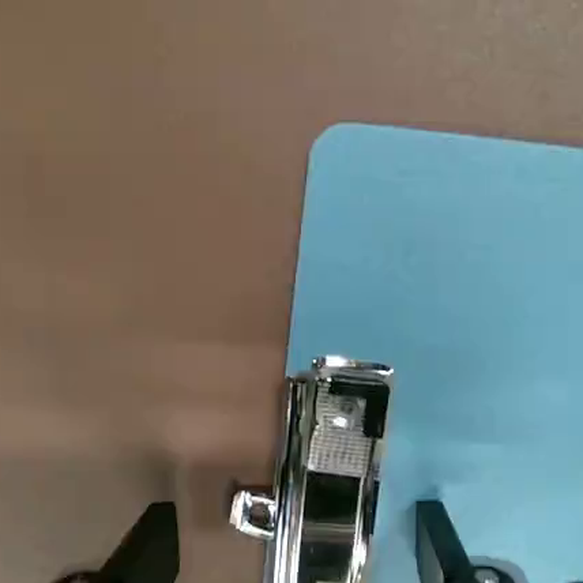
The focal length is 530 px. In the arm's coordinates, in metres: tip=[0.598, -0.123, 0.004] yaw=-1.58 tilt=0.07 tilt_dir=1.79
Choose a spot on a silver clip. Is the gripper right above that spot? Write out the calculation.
Silver clip: at (331, 482)
Where the gripper would land: (301, 513)
Error right in the picture ≈ 0.010 m
Error up in the picture ≈ 0.016 m
Picture right, in the arm's axes = (cos(yaw), sin(yaw)) = (cos(-1.58), sin(-1.58)) = (-0.009, -1.000)
Picture up, in the arm's axes = (-sin(yaw), cos(yaw)) = (1.000, -0.009)
Move = error right * picture right + error up * picture up = 0.010 * (-0.009, -1.000) + 0.016 * (1.000, -0.009) = (0.016, -0.010) m
Target = tip + move = (0.598, -0.123) + (0.016, -0.010) = (0.614, -0.133) m
Distance to move = sqrt(0.016^2 + (-0.010)^2) = 0.019 m
Lined up (within 0.02 m)? 0.019 < 0.02, so yes
